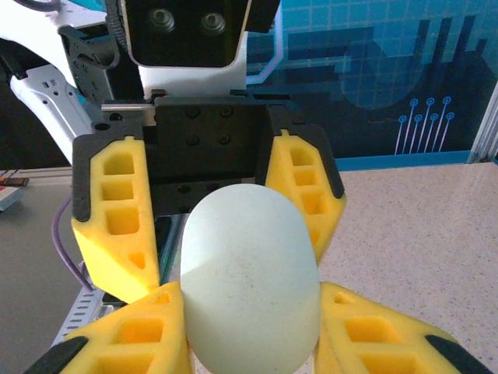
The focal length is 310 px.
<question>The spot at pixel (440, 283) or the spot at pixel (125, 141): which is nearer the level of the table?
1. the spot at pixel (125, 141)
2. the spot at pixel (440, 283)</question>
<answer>2</answer>
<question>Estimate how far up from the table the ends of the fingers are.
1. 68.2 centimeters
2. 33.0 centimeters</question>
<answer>2</answer>
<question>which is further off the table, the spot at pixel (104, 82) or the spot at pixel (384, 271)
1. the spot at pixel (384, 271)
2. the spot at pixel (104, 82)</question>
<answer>2</answer>
